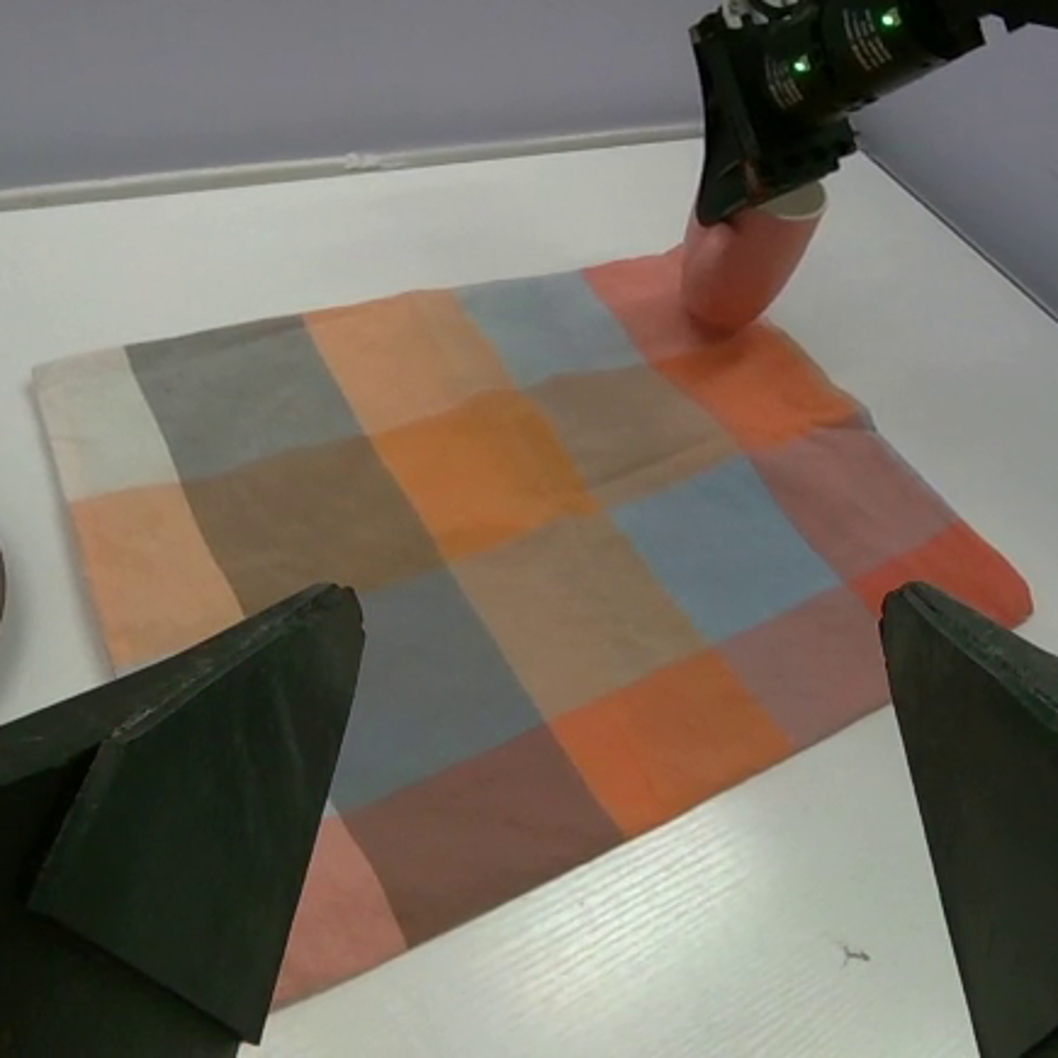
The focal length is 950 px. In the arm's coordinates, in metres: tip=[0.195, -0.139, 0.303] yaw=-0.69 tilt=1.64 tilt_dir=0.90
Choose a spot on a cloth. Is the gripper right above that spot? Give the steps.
Cloth: pixel (621, 536)
Going straight down, the gripper lands at: (459, 1044)
Offset right in the image ≈ 0.055 m
Offset up in the image ≈ 0.258 m
Image right, in the arm's axes = (cos(yaw), sin(yaw)) = (cos(-0.69), sin(-0.69)) = (0.771, -0.637)
Image up, in the arm's axes = (-sin(yaw), cos(yaw)) = (0.637, 0.771)
Move = offset right × image right + offset up × image up = 0.055 × (0.771, -0.637) + 0.258 × (0.637, 0.771) = (0.207, 0.164) m
Goal = tip + move = (0.195, -0.139) + (0.207, 0.164) = (0.402, 0.025) m
Length of the move = √(0.207² + 0.164²) = 0.264 m
Lined up (within 0.02 m)? 0.264 ≥ 0.02, so no
